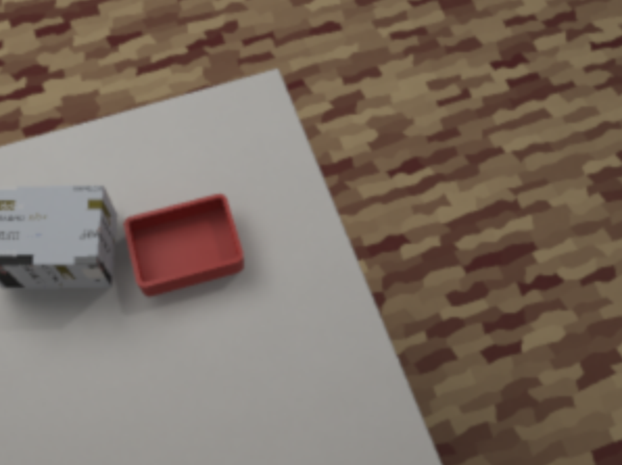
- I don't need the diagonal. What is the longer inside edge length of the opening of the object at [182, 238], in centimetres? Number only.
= 12
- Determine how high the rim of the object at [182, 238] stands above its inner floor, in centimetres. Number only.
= 3
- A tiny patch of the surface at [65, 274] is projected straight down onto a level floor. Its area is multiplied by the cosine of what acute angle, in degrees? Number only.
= 89
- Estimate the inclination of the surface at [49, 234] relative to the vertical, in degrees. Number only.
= 90
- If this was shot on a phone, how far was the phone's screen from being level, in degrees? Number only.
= 23
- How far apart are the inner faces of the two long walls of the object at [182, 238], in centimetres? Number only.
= 9
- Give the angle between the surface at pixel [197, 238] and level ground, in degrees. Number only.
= 0
